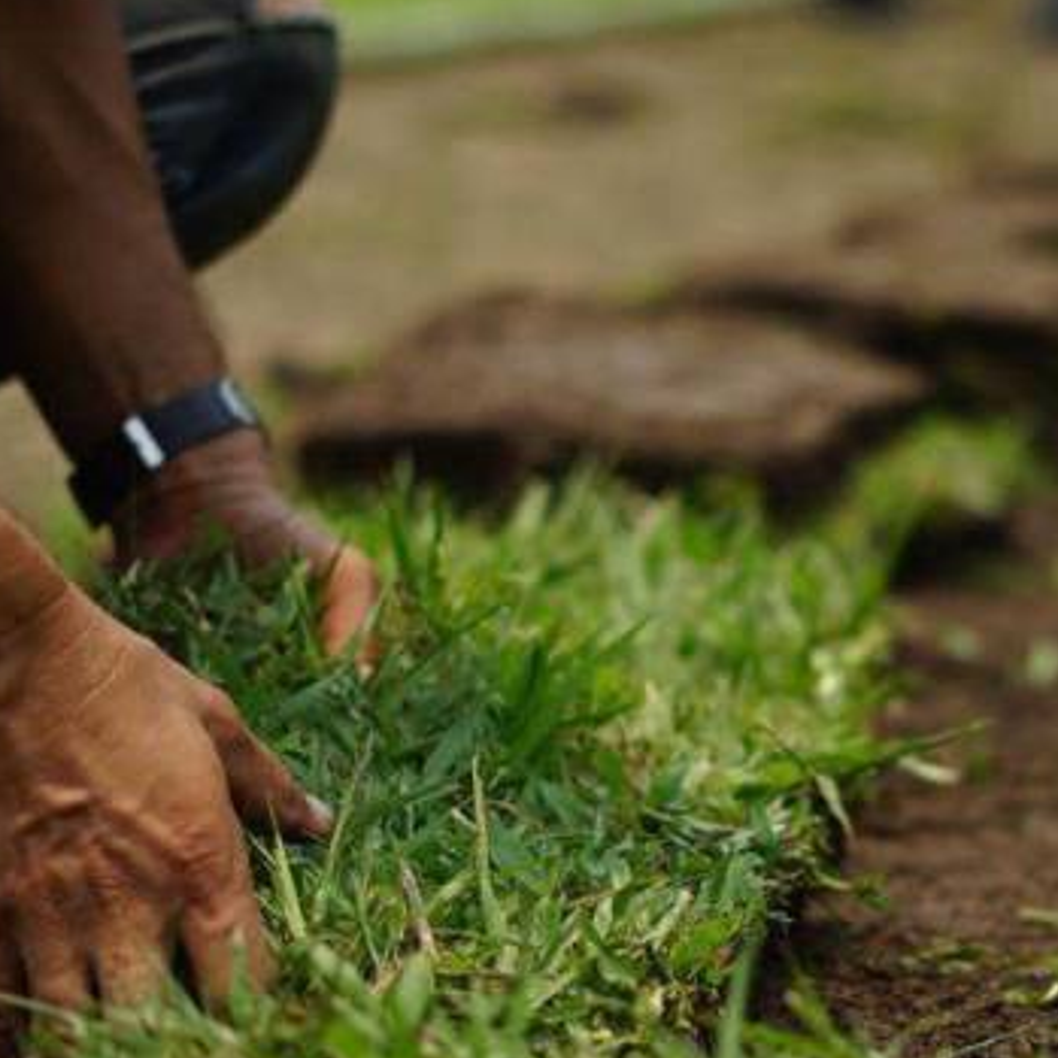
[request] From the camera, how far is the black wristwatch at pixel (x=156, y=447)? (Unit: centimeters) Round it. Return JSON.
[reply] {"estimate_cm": 159}
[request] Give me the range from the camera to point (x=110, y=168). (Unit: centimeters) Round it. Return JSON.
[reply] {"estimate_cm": 158}
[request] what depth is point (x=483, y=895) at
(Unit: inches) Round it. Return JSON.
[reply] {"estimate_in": 55}
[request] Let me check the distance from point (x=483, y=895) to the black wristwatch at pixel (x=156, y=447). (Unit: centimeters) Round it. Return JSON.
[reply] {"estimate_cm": 30}
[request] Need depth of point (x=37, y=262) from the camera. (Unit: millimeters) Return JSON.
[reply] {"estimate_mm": 1560}
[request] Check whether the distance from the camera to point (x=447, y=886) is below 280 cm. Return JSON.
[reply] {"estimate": true}
